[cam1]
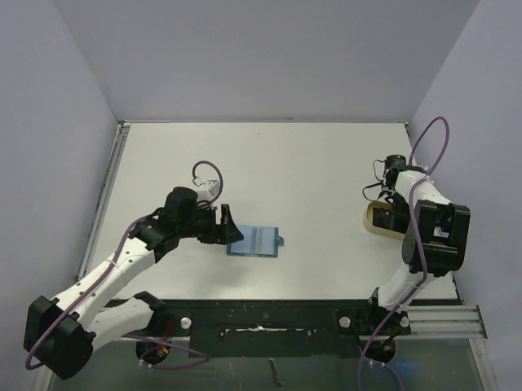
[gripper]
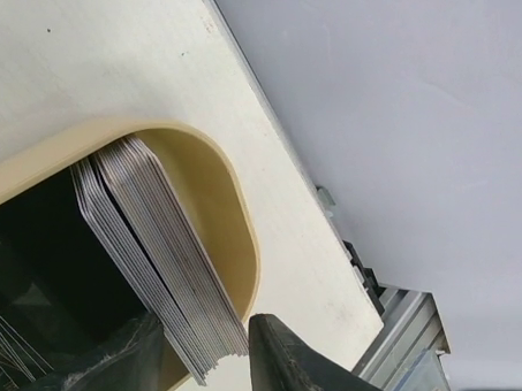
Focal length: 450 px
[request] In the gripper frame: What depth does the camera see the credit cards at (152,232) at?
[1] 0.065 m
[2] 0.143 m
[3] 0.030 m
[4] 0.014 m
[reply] [2]
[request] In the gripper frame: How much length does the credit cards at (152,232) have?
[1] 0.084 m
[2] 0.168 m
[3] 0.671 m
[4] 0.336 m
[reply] [1]
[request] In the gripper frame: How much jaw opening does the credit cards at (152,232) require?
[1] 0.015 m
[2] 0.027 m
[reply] [2]
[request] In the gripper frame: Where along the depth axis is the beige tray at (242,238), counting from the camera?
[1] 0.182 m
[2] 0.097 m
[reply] [1]
